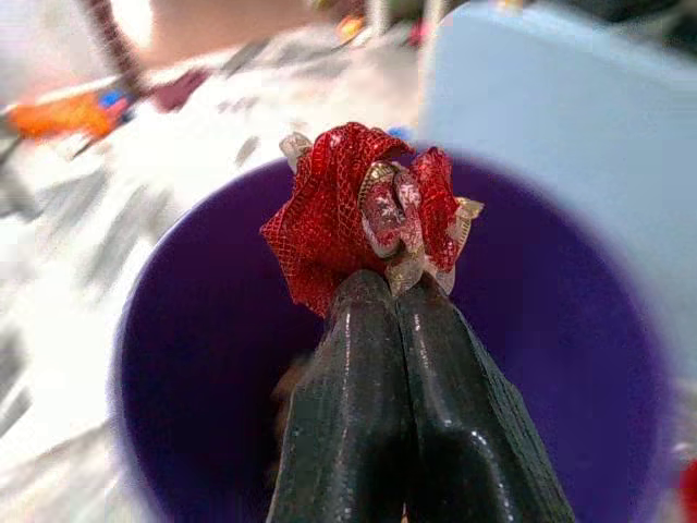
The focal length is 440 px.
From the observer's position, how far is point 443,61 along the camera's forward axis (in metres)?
0.392

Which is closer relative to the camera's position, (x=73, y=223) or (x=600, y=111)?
(x=600, y=111)

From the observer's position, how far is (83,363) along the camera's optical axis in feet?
2.754

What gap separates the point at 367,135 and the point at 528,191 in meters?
0.200

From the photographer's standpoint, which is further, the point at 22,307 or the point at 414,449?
the point at 22,307

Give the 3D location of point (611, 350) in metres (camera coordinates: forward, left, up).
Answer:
(0.245, -0.149, -0.053)

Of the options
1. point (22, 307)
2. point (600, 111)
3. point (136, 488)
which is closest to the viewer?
point (136, 488)

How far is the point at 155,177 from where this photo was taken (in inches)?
46.65

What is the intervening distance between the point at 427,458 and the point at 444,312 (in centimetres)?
2.3

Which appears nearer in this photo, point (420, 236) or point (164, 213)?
point (420, 236)

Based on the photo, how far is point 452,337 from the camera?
0.067 metres

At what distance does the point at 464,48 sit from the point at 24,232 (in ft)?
3.690

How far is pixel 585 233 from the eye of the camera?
0.253 m

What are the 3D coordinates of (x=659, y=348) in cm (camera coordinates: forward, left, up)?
(21.4, -15.3, -4.5)

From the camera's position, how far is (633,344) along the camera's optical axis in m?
0.230

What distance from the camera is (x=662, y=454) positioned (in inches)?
7.75

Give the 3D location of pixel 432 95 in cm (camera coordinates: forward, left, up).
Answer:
(41.4, -8.2, 15.0)

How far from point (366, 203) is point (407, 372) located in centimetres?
3.9

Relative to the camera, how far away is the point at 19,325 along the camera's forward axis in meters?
0.895

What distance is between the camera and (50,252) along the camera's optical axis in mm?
1028

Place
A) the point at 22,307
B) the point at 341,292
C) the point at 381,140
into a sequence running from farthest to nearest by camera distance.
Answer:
the point at 22,307 > the point at 381,140 > the point at 341,292

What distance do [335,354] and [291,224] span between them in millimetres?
53

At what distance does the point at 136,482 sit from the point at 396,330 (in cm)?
16.8
